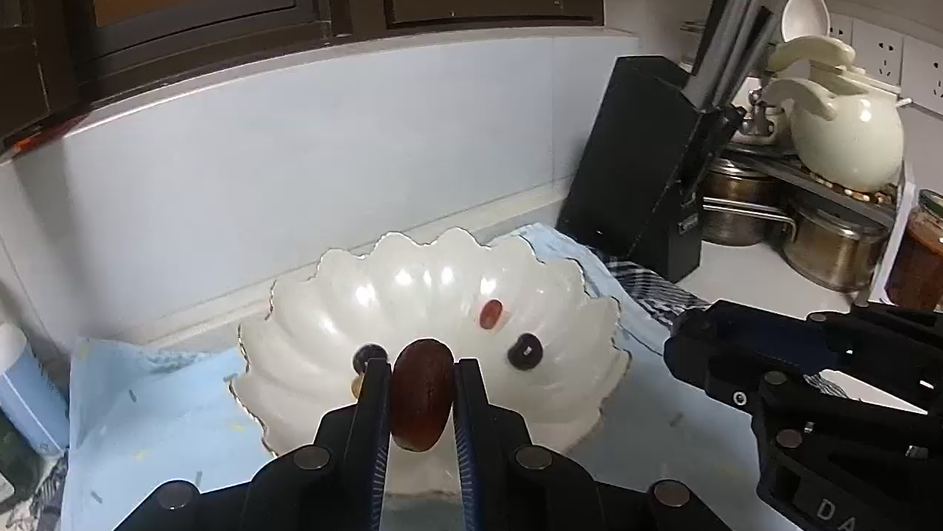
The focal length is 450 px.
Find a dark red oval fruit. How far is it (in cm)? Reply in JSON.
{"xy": [421, 393], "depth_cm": 11.0}
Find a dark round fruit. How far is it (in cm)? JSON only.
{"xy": [527, 349], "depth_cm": 34.0}
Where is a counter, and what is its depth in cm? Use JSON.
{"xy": [742, 276], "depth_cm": 43.3}
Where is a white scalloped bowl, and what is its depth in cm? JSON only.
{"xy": [309, 344], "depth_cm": 36.8}
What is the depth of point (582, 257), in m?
0.45
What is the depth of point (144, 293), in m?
0.34
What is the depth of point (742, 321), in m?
0.13
